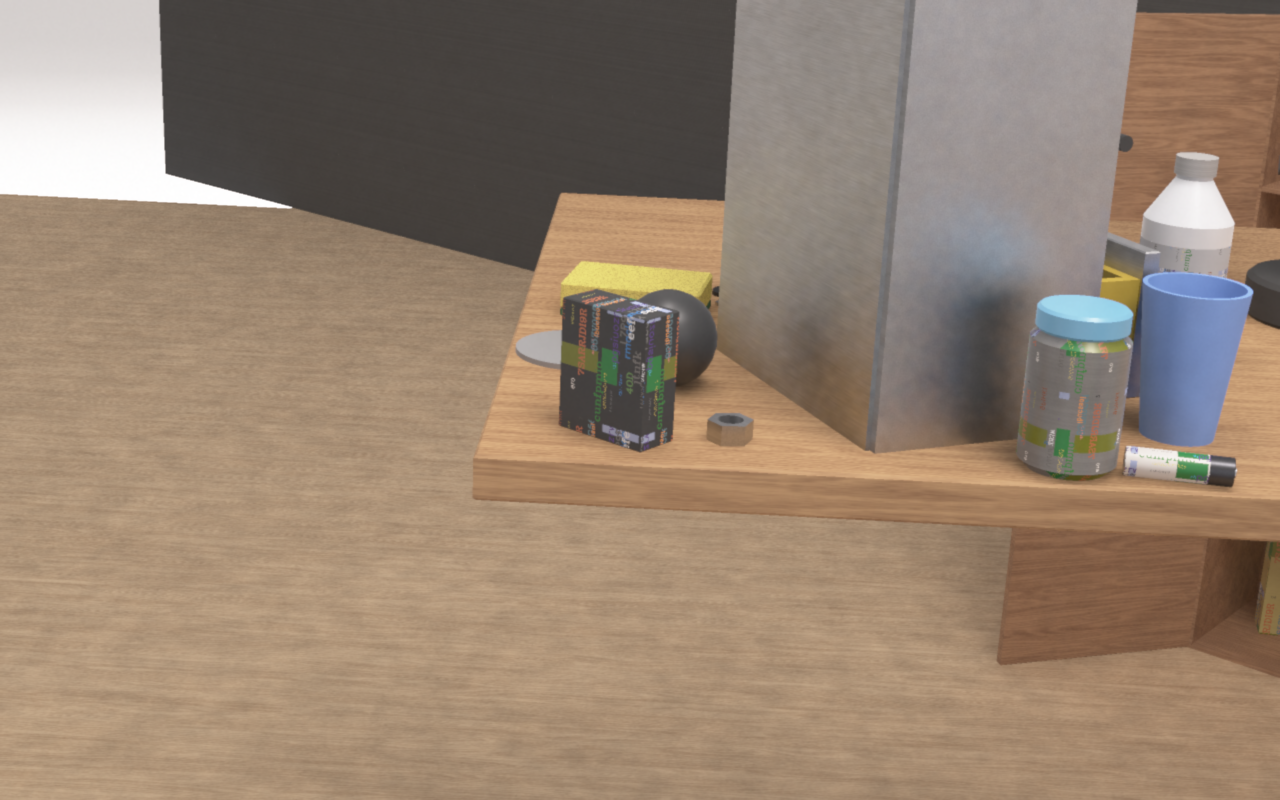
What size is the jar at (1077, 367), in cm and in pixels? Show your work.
Actual span: about 11.1 cm
Edges: (1065, 479), (1086, 296)
Span in pixels = sqrt((1086 - 1065)^2 + (479 - 296)^2) = 184 px
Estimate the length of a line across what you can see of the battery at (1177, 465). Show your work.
Actual span: about 6.7 cm
Edges: (1123, 460), (1236, 472)
Span in pixels = sqrt((1236 - 1123)^2 + (472 - 460)^2) = 114 px
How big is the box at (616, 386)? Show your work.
Actual span: about 9.1 cm
Edges: (613, 443), (621, 296)
Span in pixels = sqrt((621 - 613)^2 + (443 - 296)^2) = 147 px
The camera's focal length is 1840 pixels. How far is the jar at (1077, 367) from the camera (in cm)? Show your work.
Depth = focal length * actual span / span in pixels = 1840 * 11.1 / 184 = 111.0 cm
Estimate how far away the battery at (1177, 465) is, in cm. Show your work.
Depth = focal length * actual span / span in pixels = 1840 * 6.7 / 114 = 108.1 cm
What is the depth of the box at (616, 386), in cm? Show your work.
Depth = focal length * actual span / span in pixels = 1840 * 9.1 / 147 = 113.9 cm
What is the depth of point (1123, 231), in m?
1.791
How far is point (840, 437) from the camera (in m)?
1.174
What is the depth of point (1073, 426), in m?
1.101
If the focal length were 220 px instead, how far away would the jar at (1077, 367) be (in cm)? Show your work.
Depth = focal length * actual span / span in pixels = 220 * 11.1 / 184 = 13.3 cm
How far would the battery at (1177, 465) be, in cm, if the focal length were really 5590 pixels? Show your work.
Depth = focal length * actual span / span in pixels = 5590 * 6.7 / 114 = 328.5 cm
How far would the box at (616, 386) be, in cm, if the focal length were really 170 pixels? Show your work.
Depth = focal length * actual span / span in pixels = 170 * 9.1 / 147 = 10.5 cm
